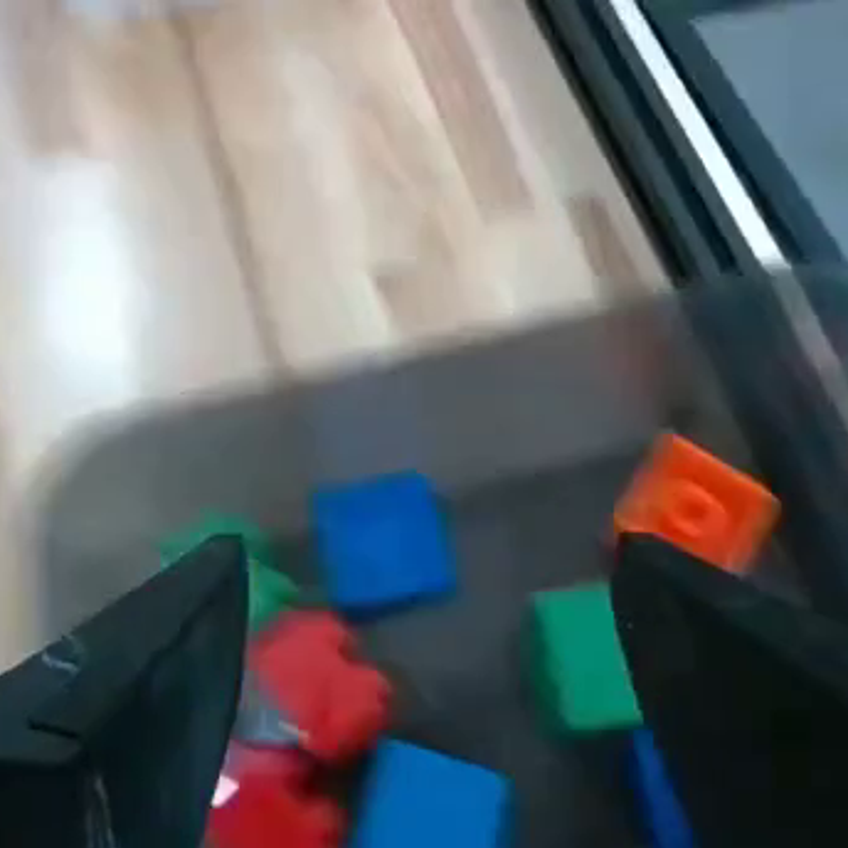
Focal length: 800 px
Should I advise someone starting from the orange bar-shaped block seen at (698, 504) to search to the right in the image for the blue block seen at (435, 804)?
no
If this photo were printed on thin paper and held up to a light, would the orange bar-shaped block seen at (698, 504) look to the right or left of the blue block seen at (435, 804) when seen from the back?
left
